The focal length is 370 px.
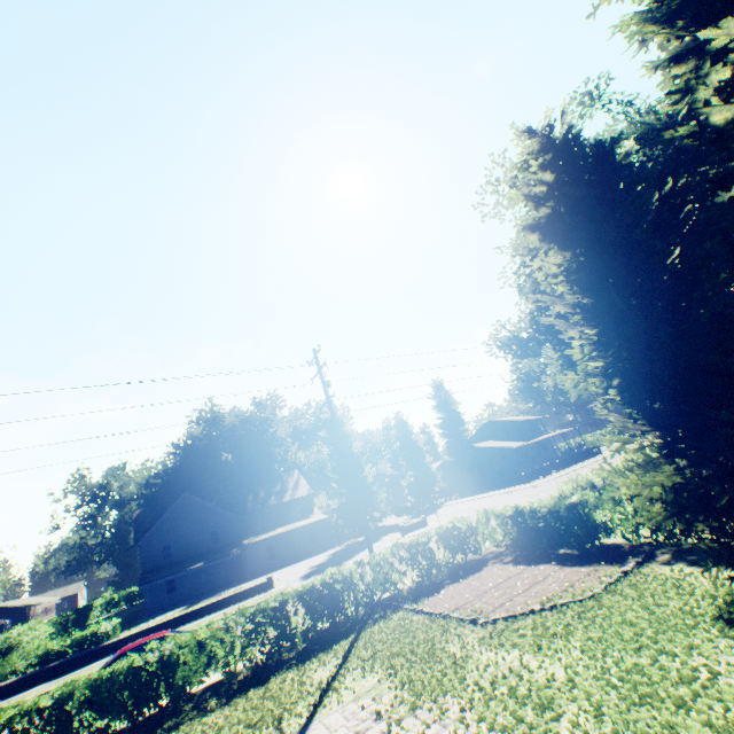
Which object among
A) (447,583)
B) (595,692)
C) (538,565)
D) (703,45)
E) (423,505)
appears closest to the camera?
(595,692)

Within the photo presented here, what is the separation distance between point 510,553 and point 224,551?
36059 mm

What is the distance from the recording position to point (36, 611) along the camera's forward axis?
232 ft

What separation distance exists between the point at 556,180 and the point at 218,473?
5882 centimetres

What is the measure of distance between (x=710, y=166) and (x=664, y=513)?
712 centimetres

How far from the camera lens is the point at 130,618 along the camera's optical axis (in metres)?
38.6

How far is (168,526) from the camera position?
139 feet

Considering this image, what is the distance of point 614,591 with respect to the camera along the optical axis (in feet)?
30.2

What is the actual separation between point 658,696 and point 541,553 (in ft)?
31.8

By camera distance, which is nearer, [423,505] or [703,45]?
[703,45]

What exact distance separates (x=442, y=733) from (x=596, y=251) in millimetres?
9916

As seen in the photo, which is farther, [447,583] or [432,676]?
[447,583]

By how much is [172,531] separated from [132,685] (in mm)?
37027

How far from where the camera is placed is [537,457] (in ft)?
194

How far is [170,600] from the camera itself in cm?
3962

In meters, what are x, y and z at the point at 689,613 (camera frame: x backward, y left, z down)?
(-7.23, -6.36, 4.85)

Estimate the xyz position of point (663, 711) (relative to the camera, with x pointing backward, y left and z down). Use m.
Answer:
(-5.08, -4.10, 4.77)

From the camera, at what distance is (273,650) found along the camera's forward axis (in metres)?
12.0

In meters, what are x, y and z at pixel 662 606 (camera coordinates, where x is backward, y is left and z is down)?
(-7.84, -6.31, 5.11)

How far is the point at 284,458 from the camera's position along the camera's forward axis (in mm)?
60531

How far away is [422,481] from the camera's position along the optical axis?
5853 cm

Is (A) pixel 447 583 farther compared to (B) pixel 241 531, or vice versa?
(B) pixel 241 531

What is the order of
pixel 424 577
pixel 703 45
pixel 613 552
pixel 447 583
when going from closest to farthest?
pixel 703 45 < pixel 613 552 < pixel 447 583 < pixel 424 577
